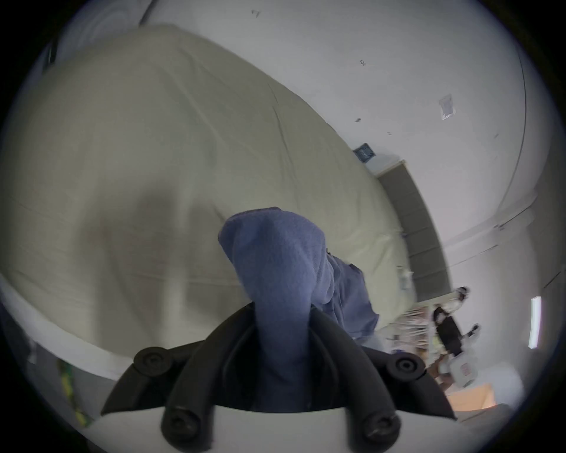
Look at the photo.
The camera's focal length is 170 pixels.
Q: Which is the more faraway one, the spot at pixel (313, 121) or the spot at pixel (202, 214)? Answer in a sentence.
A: Comparing the spot at pixel (202, 214) and the spot at pixel (313, 121), the more distant object is the spot at pixel (313, 121).
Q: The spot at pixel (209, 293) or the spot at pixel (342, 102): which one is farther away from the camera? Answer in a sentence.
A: Of the spot at pixel (209, 293) and the spot at pixel (342, 102), the one sitting further away is the spot at pixel (342, 102).
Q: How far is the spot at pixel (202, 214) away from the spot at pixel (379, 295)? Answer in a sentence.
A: The vector from the spot at pixel (202, 214) to the spot at pixel (379, 295) has a length of 62.3cm.
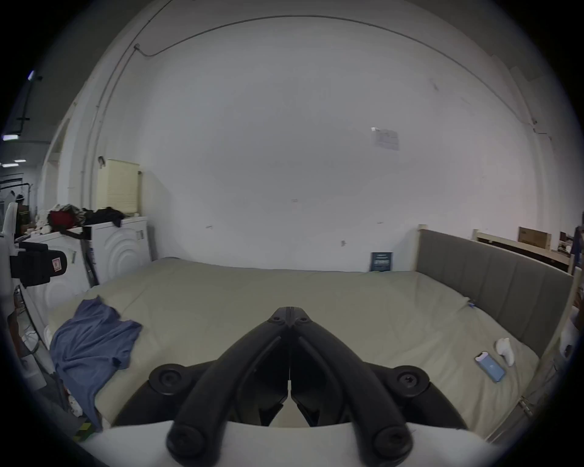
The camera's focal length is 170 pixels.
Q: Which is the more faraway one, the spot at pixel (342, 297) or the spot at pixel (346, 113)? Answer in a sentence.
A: Comparing the spot at pixel (346, 113) and the spot at pixel (342, 297), the more distant object is the spot at pixel (346, 113).
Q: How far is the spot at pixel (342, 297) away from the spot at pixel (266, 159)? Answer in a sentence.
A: The vector from the spot at pixel (342, 297) to the spot at pixel (266, 159) has a length of 98.1cm.
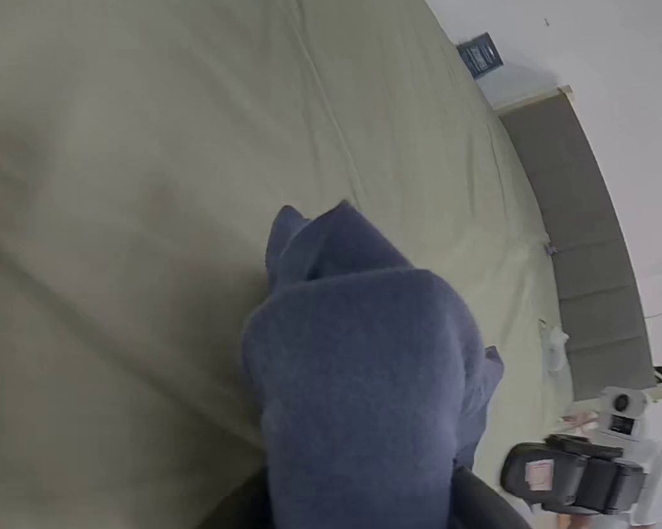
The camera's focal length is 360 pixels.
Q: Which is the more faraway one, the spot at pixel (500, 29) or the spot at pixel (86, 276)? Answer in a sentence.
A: Comparing the spot at pixel (86, 276) and the spot at pixel (500, 29), the more distant object is the spot at pixel (500, 29).
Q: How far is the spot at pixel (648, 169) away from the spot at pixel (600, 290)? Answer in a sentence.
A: The vector from the spot at pixel (648, 169) to the spot at pixel (600, 290) has a length of 116.5cm.
